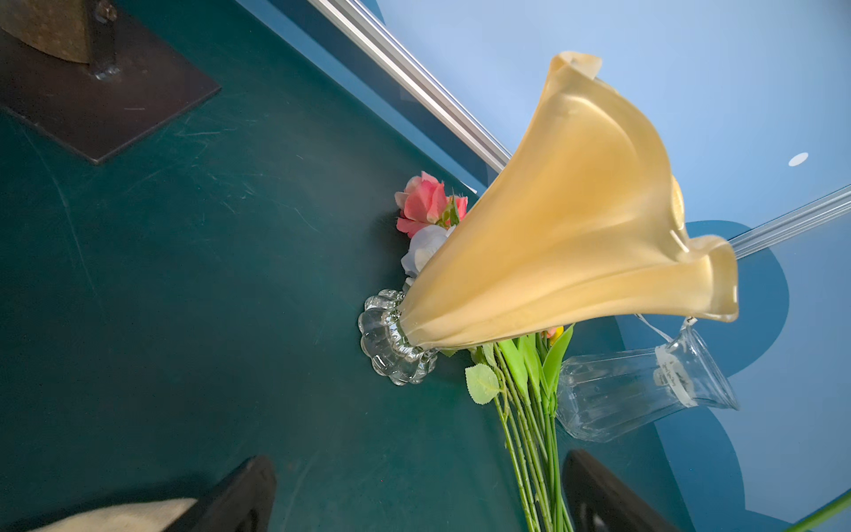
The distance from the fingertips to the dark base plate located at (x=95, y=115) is 0.282m.
